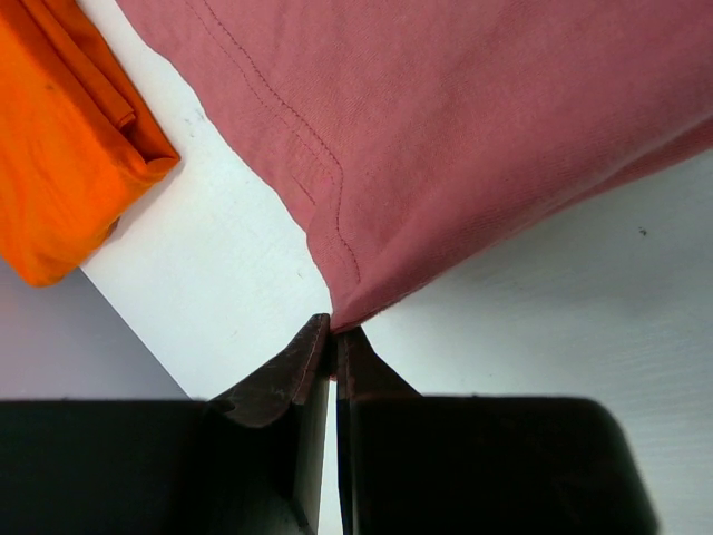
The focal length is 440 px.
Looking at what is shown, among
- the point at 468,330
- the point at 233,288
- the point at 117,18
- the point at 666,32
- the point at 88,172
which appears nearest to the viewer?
the point at 666,32

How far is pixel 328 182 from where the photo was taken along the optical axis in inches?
6.11

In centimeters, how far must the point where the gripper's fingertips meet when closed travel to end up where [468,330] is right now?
5.1

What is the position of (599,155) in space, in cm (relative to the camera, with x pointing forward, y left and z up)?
(9.7, -5.6, 2.7)

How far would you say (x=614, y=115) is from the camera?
0.09m

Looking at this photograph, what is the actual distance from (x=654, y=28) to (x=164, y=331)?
32.6 cm

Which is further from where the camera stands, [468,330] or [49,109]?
[49,109]

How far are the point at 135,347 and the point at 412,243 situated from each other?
33.9 cm

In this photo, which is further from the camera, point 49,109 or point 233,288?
point 233,288

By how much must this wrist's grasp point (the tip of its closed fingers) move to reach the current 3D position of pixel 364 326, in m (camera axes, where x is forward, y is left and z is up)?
(0.046, -0.011, -0.006)

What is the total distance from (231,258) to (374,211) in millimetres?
111

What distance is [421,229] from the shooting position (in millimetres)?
126

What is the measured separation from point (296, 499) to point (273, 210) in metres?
0.14

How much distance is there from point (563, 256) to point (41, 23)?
0.22 meters

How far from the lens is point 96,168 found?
0.664ft

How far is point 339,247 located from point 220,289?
0.12 metres

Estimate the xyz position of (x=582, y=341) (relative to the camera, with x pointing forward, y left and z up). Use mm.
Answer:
(139, -74, -22)

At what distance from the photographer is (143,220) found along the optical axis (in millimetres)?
258

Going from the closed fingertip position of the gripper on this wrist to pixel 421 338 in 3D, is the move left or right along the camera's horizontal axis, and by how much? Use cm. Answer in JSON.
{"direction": "right", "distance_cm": 3.4}

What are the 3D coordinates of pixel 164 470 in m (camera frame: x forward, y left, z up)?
(0.031, 0.013, -0.014)

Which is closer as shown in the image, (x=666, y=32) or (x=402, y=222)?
(x=666, y=32)

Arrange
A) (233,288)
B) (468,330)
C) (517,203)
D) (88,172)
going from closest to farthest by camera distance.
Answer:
(517,203) < (468,330) < (88,172) < (233,288)

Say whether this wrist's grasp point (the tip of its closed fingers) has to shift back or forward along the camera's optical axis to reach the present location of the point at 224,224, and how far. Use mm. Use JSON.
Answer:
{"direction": "forward", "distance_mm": 65}

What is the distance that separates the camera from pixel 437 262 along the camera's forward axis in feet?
0.41

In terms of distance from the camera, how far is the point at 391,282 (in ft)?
0.43

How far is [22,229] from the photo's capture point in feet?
0.98

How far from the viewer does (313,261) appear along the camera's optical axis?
6.93 inches
